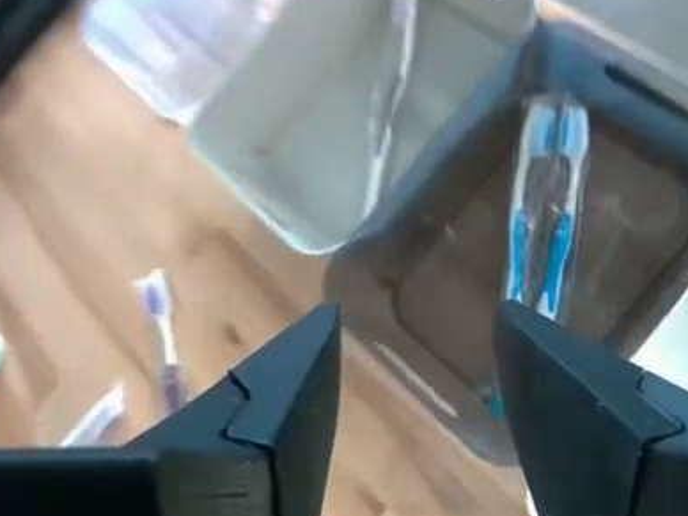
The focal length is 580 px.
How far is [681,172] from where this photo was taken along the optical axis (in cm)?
31.5

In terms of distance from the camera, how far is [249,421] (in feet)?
0.209

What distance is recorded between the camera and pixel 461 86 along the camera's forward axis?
375 millimetres

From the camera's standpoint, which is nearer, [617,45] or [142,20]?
[617,45]

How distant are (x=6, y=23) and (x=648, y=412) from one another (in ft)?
2.137

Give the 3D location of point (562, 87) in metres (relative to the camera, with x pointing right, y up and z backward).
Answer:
(0.126, 0.098, -0.322)

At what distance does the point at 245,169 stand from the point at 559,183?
0.209 metres

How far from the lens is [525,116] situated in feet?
1.092

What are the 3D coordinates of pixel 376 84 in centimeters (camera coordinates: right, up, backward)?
(2.3, 12.1, -39.6)

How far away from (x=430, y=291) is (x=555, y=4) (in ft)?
0.591

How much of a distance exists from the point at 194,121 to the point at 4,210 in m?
0.271

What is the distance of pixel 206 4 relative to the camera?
48.1 centimetres

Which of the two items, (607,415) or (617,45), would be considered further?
(617,45)

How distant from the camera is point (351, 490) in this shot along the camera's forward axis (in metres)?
0.361

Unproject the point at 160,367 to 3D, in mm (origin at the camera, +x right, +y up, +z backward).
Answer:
(-133, -79, -429)

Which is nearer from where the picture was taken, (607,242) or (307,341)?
(307,341)

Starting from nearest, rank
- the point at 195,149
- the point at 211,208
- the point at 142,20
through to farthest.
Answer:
1. the point at 195,149
2. the point at 211,208
3. the point at 142,20

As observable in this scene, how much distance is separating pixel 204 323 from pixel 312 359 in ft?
1.176

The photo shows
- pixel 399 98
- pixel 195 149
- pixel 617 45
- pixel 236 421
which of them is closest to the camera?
pixel 236 421

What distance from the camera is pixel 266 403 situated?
6.8 centimetres

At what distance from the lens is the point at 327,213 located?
1.306 ft

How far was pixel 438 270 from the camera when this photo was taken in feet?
1.199

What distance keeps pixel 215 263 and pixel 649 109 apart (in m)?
0.302
